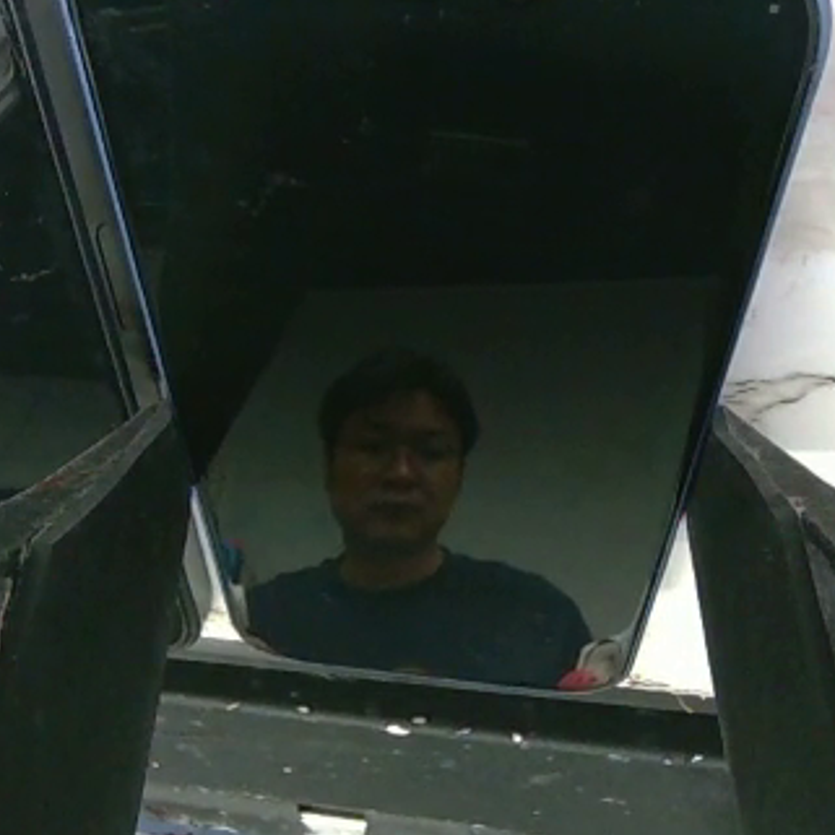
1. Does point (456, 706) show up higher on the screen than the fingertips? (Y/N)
N.
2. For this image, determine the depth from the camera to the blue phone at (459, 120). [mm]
Its depth is about 107 millimeters.
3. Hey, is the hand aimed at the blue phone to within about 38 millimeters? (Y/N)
N
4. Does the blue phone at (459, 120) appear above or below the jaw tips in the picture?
The blue phone at (459, 120) appears above the jaw tips in the picture.
